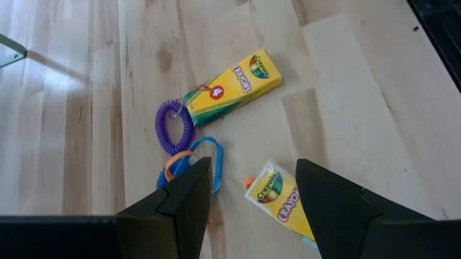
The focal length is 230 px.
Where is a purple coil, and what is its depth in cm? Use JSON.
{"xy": [171, 105], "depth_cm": 25.0}
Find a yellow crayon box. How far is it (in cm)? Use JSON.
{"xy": [252, 78], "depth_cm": 22.5}
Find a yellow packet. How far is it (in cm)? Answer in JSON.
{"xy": [272, 193], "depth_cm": 18.8}
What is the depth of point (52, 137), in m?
0.301
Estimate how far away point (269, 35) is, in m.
0.246
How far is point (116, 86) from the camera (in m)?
0.292
